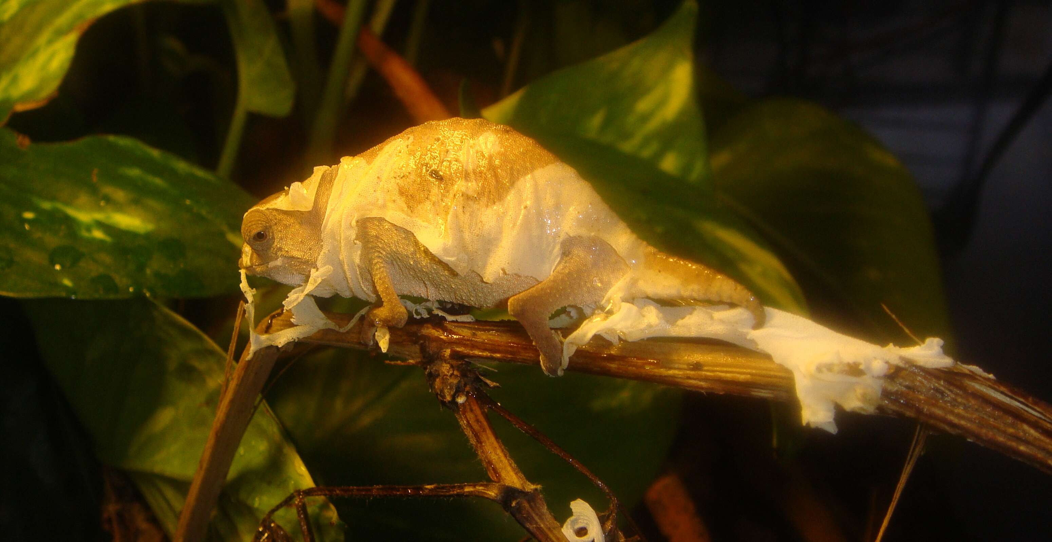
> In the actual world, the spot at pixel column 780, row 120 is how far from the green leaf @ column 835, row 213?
23 mm
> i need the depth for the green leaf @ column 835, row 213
119 mm
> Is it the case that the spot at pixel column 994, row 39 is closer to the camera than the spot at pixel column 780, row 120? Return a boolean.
false
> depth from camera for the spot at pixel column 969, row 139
150 mm
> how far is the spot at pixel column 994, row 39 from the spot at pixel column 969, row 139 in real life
25 mm
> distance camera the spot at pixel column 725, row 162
133 mm
